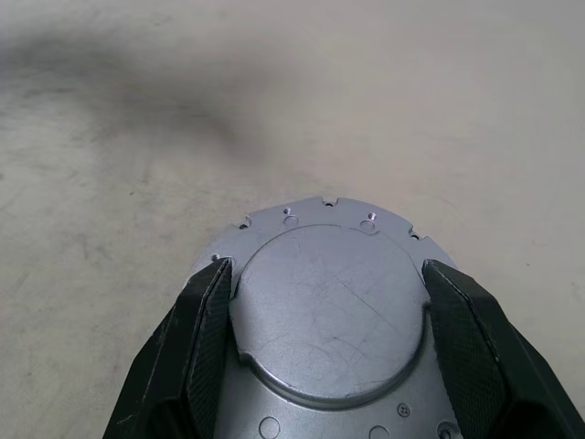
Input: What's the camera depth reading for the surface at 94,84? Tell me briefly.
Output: About 20.0 cm from the camera.
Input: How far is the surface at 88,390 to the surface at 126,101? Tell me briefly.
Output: Around 14.5 cm, point to point.
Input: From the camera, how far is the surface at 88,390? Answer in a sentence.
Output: The camera is 10.6 cm from the surface at 88,390.
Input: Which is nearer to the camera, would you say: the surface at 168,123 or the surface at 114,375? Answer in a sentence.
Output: That would be the surface at 114,375.
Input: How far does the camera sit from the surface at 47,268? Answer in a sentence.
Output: It's 13.0 cm away.
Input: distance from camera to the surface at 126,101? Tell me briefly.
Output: About 19.2 cm from the camera.
